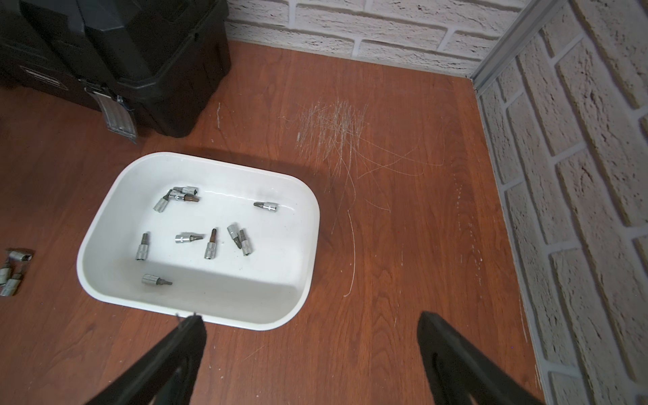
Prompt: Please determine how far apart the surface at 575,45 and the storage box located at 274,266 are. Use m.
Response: Approx. 0.534 meters

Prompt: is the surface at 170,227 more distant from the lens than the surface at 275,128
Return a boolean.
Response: False

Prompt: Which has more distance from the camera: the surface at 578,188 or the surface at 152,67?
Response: The surface at 578,188

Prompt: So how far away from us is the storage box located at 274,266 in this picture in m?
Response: Approx. 0.307 meters

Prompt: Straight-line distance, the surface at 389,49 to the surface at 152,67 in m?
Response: Approx. 0.439 meters

